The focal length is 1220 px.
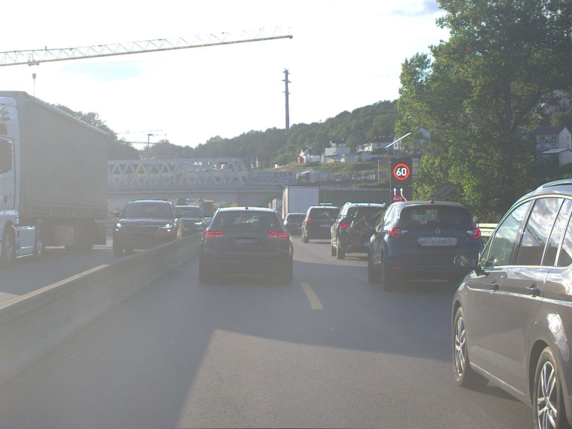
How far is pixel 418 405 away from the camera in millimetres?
9052

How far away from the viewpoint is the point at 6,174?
26.5m

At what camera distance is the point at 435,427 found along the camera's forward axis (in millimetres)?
8214

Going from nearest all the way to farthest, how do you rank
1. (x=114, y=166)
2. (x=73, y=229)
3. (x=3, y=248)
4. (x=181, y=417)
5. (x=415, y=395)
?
(x=181, y=417) < (x=415, y=395) < (x=3, y=248) < (x=73, y=229) < (x=114, y=166)

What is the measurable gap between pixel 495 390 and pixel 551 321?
2.29m

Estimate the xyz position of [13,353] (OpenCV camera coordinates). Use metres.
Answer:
(-2.21, 1.12, 9.91)

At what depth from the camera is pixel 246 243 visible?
21.2 metres

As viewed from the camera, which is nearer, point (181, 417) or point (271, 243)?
point (181, 417)

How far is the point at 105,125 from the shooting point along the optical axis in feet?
129

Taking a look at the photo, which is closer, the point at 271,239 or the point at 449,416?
the point at 449,416

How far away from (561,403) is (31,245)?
2259cm

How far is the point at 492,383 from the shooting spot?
9111mm

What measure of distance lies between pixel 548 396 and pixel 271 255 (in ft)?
49.3

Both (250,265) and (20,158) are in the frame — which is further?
(20,158)

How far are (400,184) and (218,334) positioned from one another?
62.5m

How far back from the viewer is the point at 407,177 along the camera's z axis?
75640 millimetres

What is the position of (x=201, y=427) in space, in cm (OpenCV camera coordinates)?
(-56, 140, 810)

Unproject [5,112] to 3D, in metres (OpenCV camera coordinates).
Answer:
(-6.18, -2.23, 26.91)

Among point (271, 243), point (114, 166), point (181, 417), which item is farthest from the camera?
point (114, 166)

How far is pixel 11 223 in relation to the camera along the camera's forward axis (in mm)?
26715

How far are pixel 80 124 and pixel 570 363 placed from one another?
29.5m

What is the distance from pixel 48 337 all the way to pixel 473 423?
184 inches

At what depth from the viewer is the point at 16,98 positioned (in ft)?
96.2
